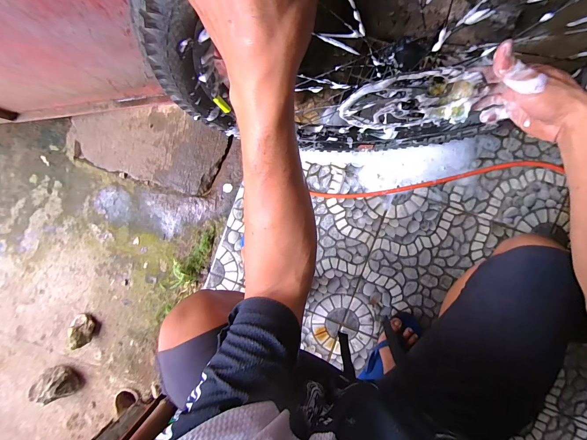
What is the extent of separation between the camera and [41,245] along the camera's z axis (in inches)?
34.76

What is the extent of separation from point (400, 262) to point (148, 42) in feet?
2.324

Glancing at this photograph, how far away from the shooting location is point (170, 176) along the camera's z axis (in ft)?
2.750

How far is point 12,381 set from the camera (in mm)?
906

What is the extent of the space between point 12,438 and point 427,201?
1.464m

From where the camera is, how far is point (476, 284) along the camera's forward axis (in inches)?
20.10

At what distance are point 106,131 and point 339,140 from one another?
26.59 inches

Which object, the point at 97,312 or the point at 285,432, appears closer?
the point at 285,432

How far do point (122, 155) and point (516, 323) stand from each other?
1.005 metres

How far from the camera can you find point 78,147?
33.71 inches

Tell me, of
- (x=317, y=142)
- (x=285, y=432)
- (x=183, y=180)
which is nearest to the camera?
(x=285, y=432)

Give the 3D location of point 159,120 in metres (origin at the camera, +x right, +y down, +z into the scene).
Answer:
(-0.387, -0.286, 0.826)

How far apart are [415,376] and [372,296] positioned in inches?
11.32

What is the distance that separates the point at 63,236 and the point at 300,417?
0.944 m

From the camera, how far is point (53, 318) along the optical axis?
2.926 ft

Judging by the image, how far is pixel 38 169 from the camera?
2.894 ft

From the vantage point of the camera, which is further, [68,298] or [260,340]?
[68,298]

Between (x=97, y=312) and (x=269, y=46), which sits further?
(x=97, y=312)

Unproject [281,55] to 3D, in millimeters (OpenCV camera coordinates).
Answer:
(-8, -107, 187)

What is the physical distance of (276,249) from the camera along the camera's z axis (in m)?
0.296

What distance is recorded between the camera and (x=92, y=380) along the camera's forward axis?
0.890 m

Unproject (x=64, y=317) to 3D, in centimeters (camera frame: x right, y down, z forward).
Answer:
(-70.8, 30.0, 88.6)

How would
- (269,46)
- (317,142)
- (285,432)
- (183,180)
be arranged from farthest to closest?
(183,180), (317,142), (285,432), (269,46)
